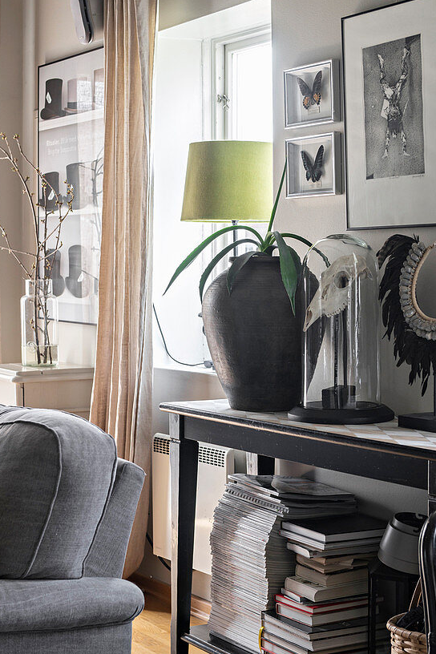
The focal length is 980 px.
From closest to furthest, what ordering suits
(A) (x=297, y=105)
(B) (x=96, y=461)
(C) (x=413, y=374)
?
(B) (x=96, y=461)
(C) (x=413, y=374)
(A) (x=297, y=105)

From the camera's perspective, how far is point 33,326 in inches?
164

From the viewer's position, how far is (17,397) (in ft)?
12.8

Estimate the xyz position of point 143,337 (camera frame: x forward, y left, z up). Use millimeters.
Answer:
(3539, 268, -36)

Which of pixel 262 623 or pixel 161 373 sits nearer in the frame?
pixel 262 623

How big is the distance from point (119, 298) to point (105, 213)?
1.17 feet

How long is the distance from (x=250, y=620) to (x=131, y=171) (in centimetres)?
167

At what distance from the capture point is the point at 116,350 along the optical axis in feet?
12.0

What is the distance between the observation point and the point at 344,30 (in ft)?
9.18

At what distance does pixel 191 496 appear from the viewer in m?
2.95

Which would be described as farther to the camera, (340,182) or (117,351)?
(117,351)

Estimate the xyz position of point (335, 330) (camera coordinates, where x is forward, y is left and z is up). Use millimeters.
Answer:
(2563, -308, -9)

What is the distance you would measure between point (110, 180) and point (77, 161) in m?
0.56

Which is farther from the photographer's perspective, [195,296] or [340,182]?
[195,296]

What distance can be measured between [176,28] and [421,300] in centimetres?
163

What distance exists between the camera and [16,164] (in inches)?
185

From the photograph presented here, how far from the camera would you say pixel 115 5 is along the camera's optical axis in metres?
3.72

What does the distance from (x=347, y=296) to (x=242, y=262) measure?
336mm

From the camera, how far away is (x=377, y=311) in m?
2.57

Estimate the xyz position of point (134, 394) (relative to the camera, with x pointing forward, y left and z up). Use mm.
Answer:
(3585, 307, -248)

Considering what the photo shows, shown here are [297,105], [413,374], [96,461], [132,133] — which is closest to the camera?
[96,461]

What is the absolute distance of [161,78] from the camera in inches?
150

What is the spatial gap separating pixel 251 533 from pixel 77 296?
1.86m
